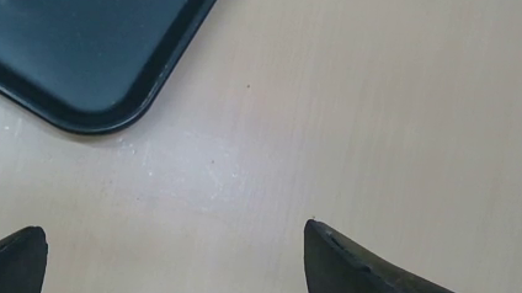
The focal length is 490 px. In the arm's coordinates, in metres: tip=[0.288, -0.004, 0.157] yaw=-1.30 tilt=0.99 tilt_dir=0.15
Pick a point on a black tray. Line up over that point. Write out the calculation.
Black tray: pixel (80, 30)
Going straight down, the gripper lands at: (141, 229)
Offset right in the image: about -0.035 m
Offset up in the image: about 0.113 m
Image right, in the arm's axes = (cos(yaw), sin(yaw)) = (cos(-1.30), sin(-1.30)) = (0.267, -0.964)
Image up, in the arm's axes = (-sin(yaw), cos(yaw)) = (0.964, 0.267)
Move = offset right * image right + offset up * image up = -0.035 * (0.267, -0.964) + 0.113 * (0.964, 0.267) = (0.100, 0.064) m
Goal = tip + move = (0.288, -0.004) + (0.100, 0.064) = (0.388, 0.060) m
Distance to move = sqrt(0.100^2 + 0.064^2) = 0.119 m
Lined up before the move (within 0.02 m)? 0.119 >= 0.02, so no
